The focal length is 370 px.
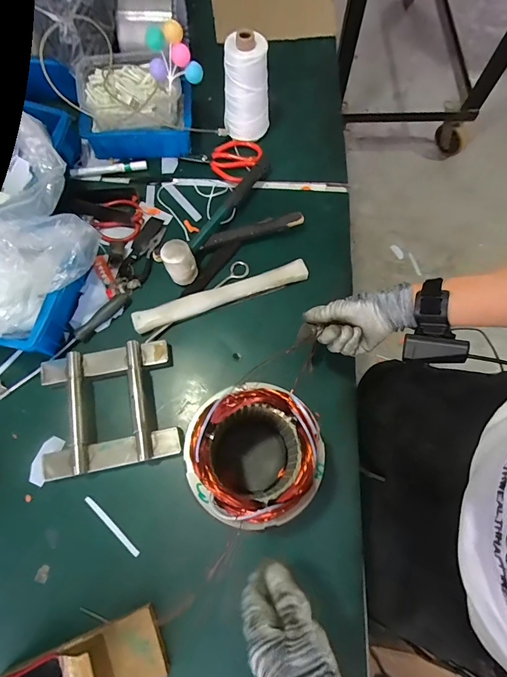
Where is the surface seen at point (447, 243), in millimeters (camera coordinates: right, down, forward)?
(767, -375, 1458)

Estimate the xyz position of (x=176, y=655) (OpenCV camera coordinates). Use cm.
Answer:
(-10.0, 41.1, 48.0)

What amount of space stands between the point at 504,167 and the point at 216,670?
1.930 metres

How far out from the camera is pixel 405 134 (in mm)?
1555

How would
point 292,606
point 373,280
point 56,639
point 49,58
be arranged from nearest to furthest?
point 292,606 < point 56,639 < point 49,58 < point 373,280

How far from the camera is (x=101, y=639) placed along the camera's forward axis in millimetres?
461

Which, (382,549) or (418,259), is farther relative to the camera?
(418,259)

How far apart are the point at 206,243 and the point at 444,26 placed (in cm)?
162.4

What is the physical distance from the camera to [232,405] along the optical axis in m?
0.405

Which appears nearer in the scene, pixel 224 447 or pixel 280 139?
pixel 224 447

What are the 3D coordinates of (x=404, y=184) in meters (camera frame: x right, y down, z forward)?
(0.624, -0.637, 1.525)

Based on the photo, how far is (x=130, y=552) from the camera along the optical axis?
0.513m

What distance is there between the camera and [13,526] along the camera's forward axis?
1.733ft

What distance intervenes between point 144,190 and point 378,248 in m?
1.024

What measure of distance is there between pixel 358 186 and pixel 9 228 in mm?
1297

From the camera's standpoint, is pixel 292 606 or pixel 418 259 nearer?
pixel 292 606

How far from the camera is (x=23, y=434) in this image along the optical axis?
0.562m

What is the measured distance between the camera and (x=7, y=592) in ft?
1.639

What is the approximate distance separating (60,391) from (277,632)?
1.480 ft

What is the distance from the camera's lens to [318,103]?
716mm

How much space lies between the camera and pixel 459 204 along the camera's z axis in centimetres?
151.2

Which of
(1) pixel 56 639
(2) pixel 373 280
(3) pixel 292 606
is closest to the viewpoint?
(3) pixel 292 606

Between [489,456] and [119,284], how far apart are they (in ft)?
1.852
